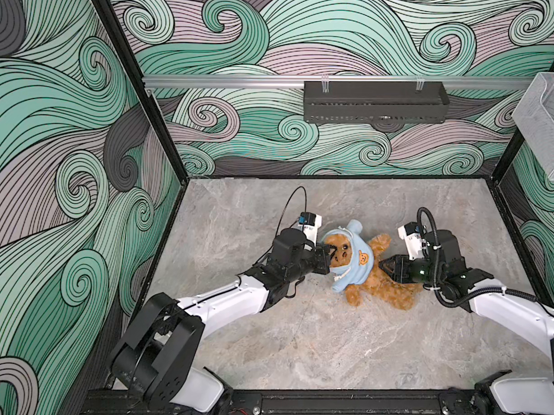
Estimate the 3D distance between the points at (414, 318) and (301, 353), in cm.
31.4
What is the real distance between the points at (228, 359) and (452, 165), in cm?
99.1
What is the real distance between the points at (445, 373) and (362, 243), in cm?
37.2
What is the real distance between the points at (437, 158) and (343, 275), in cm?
63.1
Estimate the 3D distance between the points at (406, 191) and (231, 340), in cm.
75.2
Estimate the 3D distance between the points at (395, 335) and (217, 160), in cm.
84.9
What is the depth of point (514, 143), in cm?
113.2
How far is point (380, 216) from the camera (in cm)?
112.6
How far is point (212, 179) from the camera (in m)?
1.24
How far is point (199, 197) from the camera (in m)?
1.17
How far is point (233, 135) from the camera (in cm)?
113.6
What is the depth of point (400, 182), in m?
1.23
